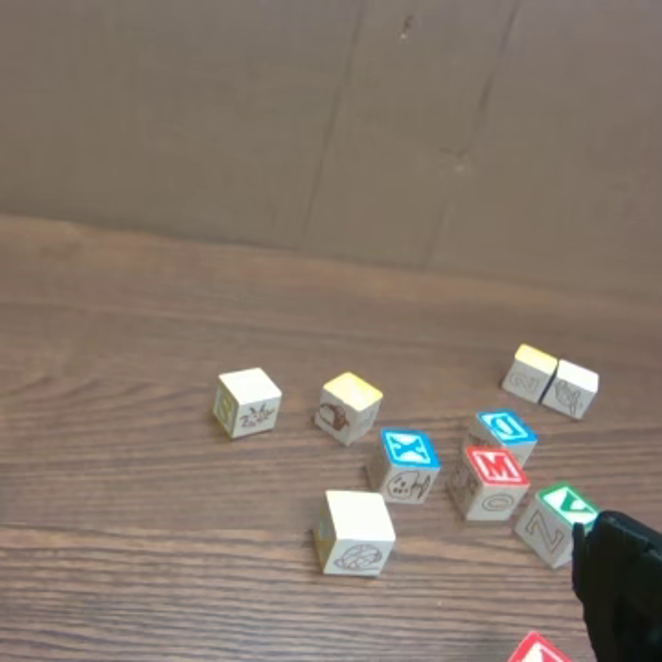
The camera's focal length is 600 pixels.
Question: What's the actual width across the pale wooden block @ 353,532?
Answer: Close to 4.0 cm.

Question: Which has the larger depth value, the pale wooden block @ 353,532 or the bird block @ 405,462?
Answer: The farther one is the bird block.

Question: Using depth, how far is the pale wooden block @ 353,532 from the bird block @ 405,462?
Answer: Roughly 6.6 cm in a straight line.

